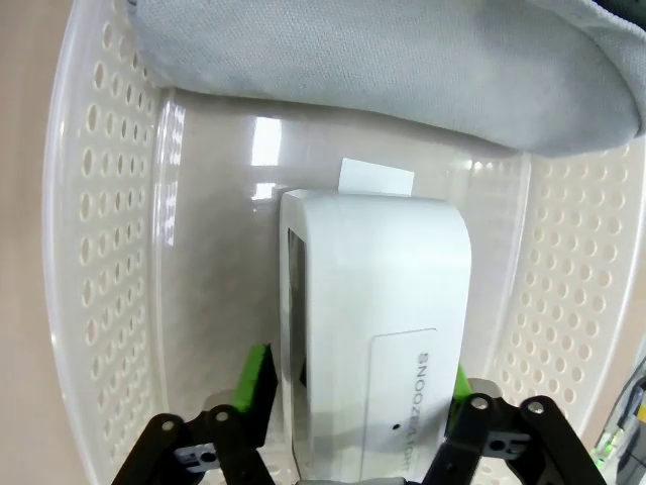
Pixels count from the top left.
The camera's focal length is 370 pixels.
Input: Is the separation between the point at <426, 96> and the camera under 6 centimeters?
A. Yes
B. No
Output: B.
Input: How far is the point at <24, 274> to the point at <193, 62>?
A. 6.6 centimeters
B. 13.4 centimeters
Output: B.
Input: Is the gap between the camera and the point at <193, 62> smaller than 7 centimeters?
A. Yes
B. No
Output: B.
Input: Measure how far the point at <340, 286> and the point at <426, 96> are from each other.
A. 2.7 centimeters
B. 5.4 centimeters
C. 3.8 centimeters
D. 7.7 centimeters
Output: D.
